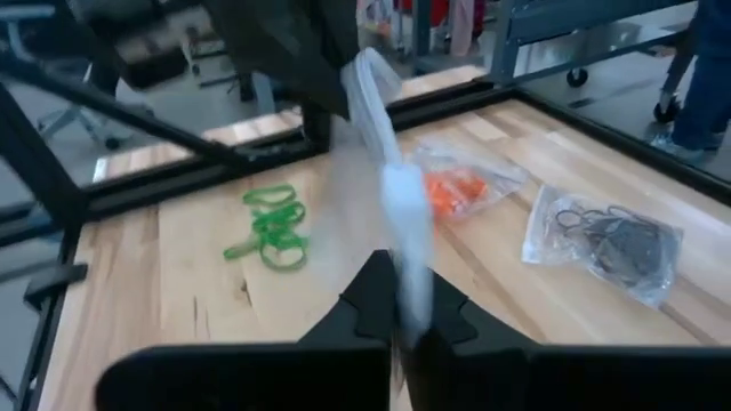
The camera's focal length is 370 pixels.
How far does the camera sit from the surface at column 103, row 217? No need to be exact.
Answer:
Around 50 cm
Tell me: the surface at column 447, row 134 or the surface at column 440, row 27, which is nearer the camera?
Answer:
The surface at column 447, row 134
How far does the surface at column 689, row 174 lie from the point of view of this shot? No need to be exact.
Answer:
Around 47 cm
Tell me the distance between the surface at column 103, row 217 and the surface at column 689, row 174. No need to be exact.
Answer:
Around 77 cm
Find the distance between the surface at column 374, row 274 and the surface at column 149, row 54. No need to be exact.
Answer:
Around 17 cm
